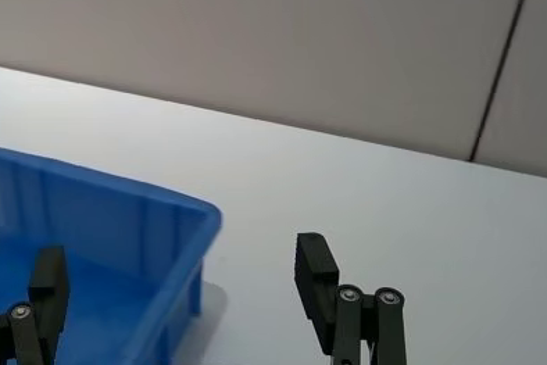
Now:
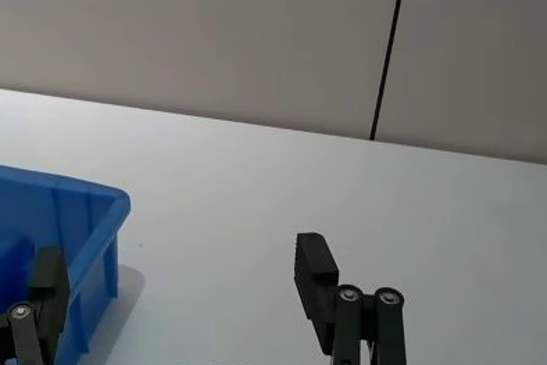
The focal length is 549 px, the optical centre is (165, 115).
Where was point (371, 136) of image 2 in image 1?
[470, 158]
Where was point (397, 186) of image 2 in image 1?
[504, 217]
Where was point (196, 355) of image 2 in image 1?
out of view
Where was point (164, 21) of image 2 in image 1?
[252, 23]
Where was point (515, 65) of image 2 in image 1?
out of view
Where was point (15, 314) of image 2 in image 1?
on the gripper
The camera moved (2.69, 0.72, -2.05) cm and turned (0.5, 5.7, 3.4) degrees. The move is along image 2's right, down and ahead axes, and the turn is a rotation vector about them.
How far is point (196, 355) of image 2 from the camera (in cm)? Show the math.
Match in image 1: out of view, so can't triangulate
Estimated depth ≈ 32.4 cm
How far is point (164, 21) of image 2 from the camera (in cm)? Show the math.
Match in image 1: (252, 23)
Lens distortion: small
Corrected for the turn = (252, 23) rotated by (-0.5, -5.7, -3.4) degrees = (191, 26)
Disparity in x = 191 - 164 = 27 px
Pixels from centre = 191 - 165 = 26 px
Depth = (focal length · move right - pixels from centre · move ahead) / disparity = (549 · 2.69 - 26 · (-2.05)) / 27 = (1476.81 - (-53.3)) / 27 = 1530.11 / 27 = 56.7 cm
